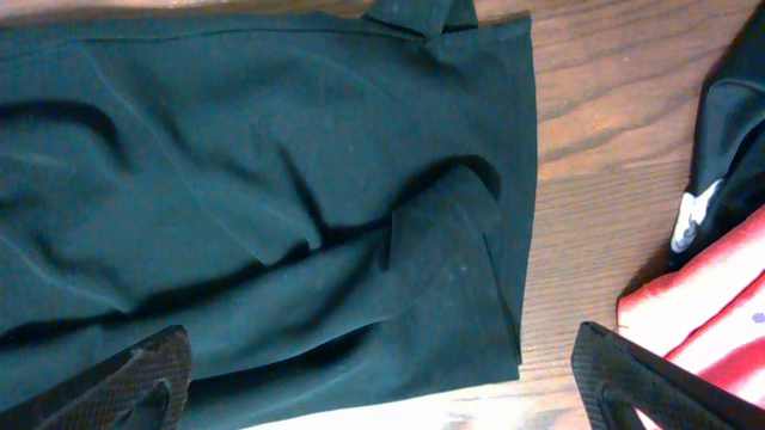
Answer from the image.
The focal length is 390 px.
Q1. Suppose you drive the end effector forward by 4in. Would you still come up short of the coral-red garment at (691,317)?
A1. yes

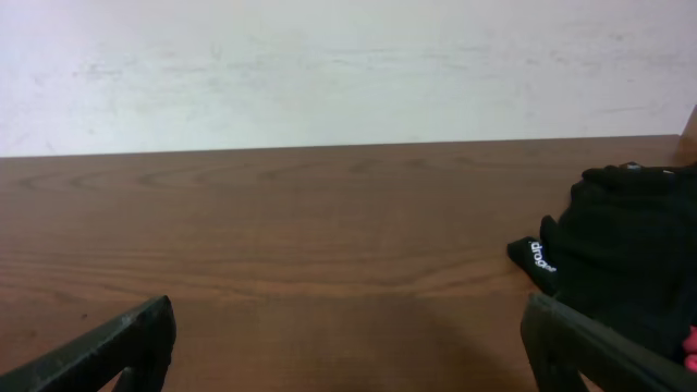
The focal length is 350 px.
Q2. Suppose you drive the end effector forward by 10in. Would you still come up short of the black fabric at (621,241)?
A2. no

